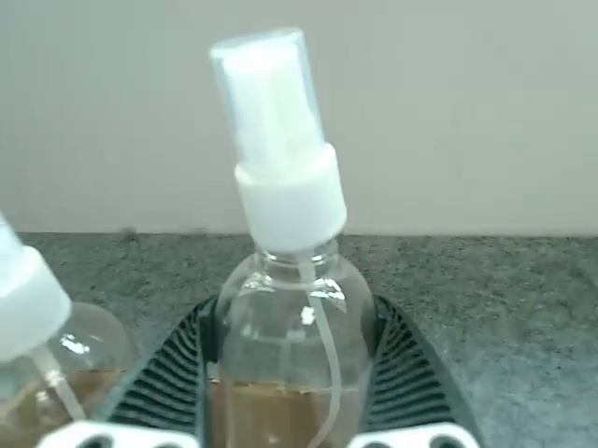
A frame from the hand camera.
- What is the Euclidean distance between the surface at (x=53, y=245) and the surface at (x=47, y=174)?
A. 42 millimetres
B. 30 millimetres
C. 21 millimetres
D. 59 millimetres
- D
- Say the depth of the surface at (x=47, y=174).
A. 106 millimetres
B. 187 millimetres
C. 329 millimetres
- C
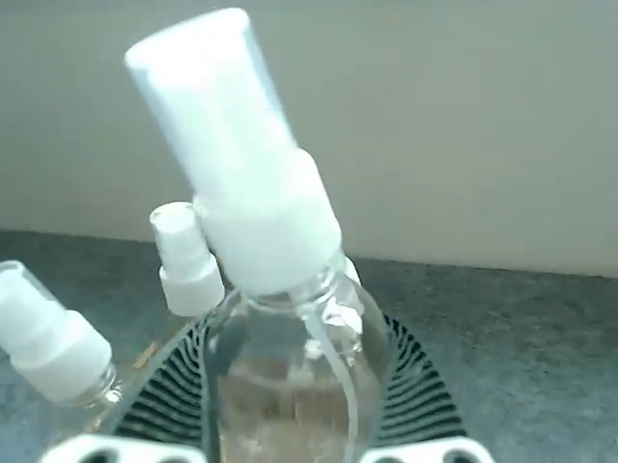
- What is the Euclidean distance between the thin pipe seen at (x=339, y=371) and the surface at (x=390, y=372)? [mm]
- 11 millimetres
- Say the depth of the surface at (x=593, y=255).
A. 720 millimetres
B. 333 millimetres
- B
